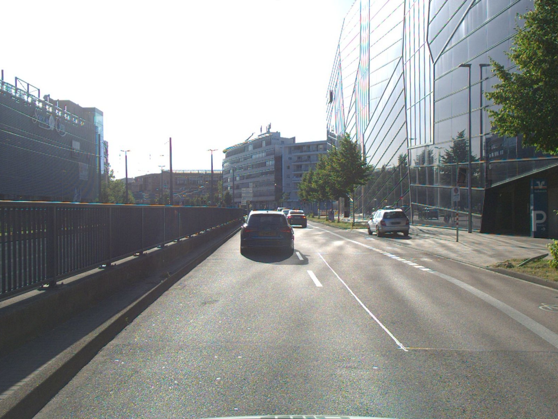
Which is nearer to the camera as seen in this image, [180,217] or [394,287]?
[394,287]

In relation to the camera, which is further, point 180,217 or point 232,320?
point 180,217

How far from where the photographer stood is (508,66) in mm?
13747

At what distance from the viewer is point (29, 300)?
18.9ft

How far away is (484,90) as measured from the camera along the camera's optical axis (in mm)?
13186

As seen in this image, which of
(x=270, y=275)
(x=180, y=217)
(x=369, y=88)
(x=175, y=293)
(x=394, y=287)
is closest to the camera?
(x=175, y=293)

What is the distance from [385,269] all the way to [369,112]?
50491 mm

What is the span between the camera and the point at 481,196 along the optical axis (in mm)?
30164

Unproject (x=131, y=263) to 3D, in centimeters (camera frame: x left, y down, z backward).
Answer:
(265, 92, -1008)

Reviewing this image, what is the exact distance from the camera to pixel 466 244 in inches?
851

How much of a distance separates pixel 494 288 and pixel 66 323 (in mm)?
8018

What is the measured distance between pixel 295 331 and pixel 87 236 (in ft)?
11.1

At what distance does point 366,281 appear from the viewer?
38.9 ft

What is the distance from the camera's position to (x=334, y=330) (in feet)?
23.5

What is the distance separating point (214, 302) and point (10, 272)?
3782mm

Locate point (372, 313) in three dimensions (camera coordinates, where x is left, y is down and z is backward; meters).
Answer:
(-1.36, 1.44, -8.20)

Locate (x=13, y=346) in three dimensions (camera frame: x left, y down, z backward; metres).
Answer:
(2.48, 1.22, -5.25)

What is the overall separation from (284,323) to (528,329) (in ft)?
10.3

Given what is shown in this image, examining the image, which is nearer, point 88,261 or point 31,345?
point 31,345

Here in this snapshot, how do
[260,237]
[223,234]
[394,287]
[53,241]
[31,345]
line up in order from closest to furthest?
1. [31,345]
2. [53,241]
3. [394,287]
4. [260,237]
5. [223,234]

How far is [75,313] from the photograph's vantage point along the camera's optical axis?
23.1 ft

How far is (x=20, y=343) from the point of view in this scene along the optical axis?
17.9 feet

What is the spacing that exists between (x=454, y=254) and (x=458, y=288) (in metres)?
7.94
